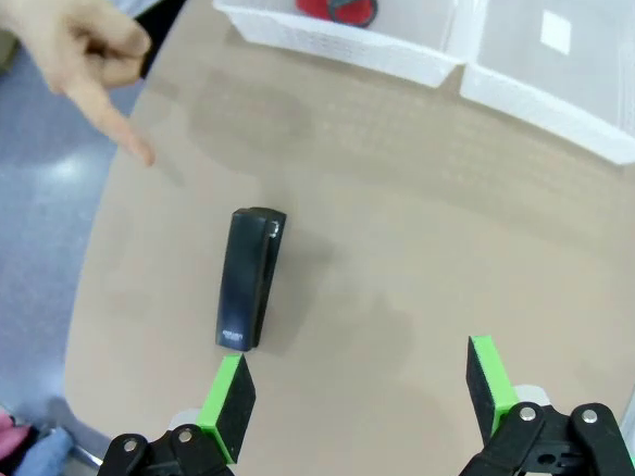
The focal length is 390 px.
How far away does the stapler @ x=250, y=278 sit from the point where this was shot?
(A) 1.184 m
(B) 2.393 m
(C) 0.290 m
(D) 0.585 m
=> C
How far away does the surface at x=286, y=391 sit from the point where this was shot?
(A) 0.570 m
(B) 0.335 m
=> B
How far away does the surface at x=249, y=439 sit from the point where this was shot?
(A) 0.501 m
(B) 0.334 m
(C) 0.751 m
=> B
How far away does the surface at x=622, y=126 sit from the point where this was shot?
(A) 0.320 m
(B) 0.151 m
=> A
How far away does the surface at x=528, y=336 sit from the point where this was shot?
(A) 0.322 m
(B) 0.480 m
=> A
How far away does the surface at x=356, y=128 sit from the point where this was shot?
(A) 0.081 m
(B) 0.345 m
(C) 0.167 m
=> B
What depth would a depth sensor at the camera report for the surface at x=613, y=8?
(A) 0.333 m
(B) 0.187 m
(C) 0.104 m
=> A
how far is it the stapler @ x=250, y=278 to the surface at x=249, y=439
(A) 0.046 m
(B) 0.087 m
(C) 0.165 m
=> C
